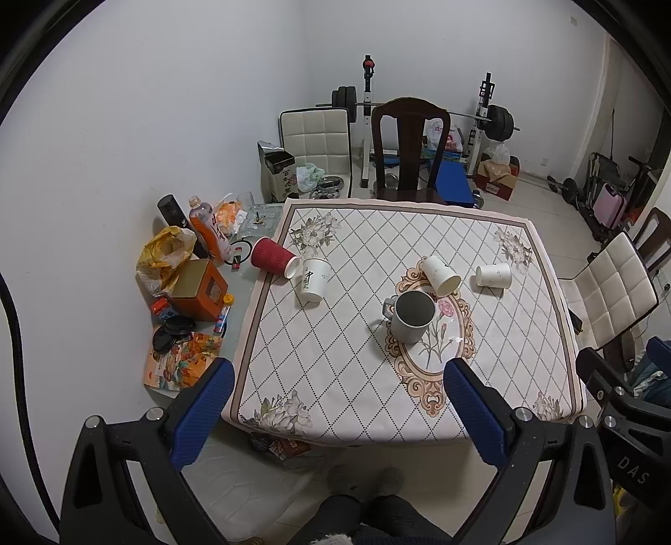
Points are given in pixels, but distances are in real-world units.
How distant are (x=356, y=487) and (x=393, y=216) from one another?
3.651ft

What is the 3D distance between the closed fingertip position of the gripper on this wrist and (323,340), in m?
0.44

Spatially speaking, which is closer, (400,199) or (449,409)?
(449,409)

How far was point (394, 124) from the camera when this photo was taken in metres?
2.00

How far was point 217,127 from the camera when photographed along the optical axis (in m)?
0.72

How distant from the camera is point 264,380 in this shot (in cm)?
51.6

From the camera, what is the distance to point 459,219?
753mm

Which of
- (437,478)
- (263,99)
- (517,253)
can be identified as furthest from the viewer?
(263,99)

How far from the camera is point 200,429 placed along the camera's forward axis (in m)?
0.08

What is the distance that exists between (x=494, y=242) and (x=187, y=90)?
1.06m

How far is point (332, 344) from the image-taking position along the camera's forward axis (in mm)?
555

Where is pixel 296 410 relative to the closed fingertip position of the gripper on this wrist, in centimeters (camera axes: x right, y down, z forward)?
(-8.2, 22.2, 34.4)

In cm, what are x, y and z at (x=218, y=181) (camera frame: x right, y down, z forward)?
(-43.4, -37.7, 81.9)

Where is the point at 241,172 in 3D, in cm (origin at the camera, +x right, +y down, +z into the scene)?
(-40.7, -47.5, 97.5)

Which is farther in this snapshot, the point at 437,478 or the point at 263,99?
the point at 263,99

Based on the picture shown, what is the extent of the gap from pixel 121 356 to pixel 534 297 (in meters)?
1.10

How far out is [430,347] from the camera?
1.746ft

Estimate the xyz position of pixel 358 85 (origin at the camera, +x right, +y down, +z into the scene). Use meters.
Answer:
(0.184, -1.685, 1.698)

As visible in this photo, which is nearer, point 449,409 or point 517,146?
point 449,409

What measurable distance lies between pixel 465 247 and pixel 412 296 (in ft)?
1.04

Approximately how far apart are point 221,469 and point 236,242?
2.270 feet

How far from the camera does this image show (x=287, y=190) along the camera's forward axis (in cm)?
123.0

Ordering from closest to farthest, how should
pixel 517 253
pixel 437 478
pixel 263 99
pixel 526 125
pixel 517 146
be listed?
pixel 517 253
pixel 437 478
pixel 263 99
pixel 526 125
pixel 517 146

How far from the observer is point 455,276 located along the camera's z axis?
21.78 inches

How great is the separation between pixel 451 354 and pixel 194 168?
2.921ft

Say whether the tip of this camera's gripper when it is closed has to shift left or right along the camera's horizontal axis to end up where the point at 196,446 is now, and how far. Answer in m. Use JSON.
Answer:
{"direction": "left", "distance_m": 0.052}

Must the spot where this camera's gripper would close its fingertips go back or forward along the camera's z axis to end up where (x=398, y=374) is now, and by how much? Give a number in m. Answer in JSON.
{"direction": "forward", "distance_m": 0.375}
